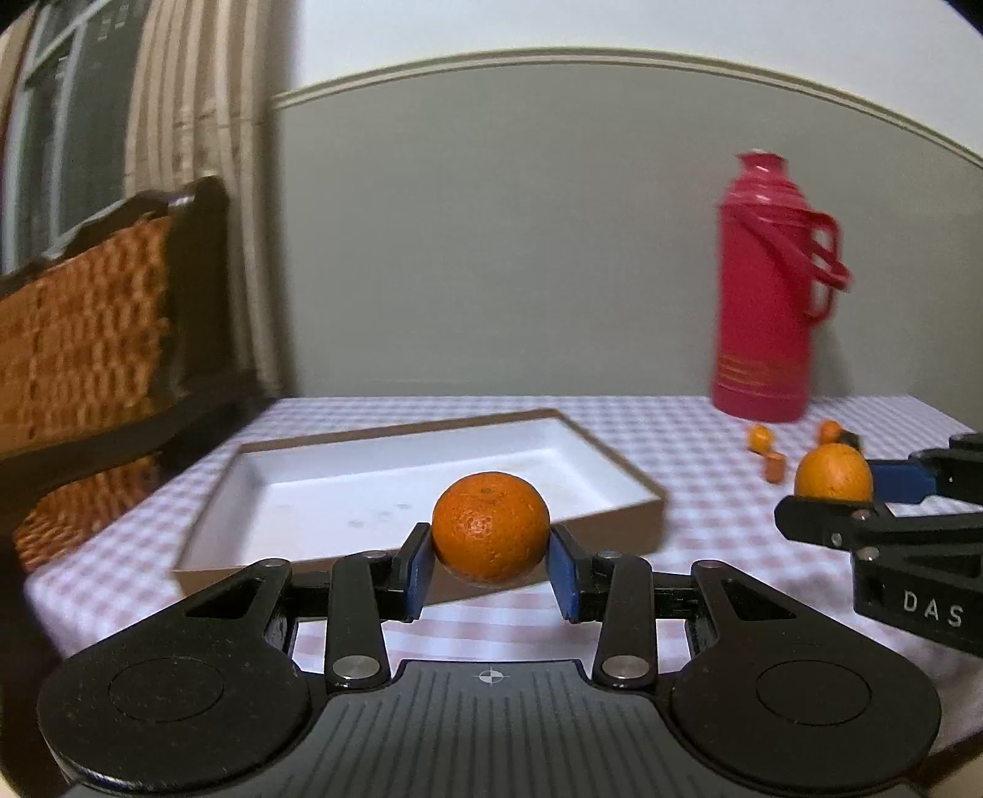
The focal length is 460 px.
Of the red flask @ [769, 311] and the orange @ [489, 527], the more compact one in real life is the orange.
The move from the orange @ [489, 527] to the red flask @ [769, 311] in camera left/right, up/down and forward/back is 356 mm to the right, 174 mm up and 361 mm forward.
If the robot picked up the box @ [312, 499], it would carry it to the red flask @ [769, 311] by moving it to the right in the frame.
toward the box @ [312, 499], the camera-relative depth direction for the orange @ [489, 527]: farther
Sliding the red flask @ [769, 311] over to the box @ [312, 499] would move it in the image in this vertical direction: down.
